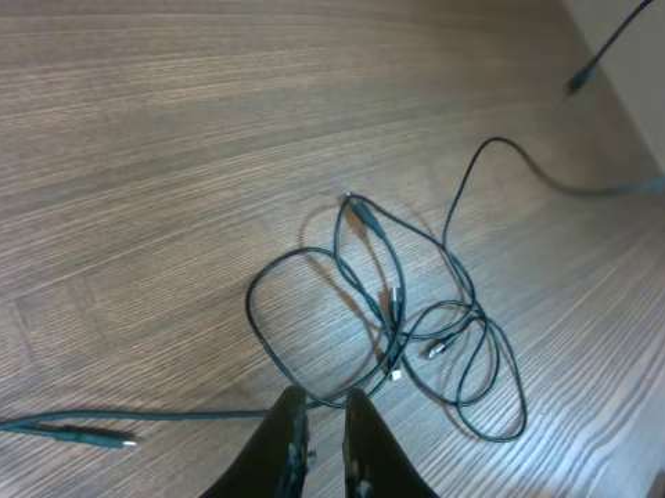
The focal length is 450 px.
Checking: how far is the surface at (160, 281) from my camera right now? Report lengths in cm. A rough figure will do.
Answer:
29
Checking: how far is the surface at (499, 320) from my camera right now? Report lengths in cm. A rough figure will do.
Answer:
45
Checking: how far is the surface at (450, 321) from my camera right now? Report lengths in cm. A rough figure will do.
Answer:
41
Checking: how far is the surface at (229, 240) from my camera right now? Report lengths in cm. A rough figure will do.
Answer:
33
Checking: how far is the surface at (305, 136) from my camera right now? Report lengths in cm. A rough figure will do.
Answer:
40
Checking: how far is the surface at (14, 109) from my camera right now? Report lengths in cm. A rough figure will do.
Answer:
28
